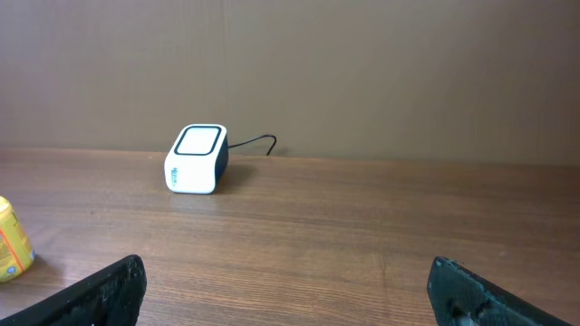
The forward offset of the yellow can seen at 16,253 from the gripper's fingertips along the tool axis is 19.0 centimeters.
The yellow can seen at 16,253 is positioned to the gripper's left.
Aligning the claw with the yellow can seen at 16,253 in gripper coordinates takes 31.6 centimeters to the left and 16.6 centimeters down.
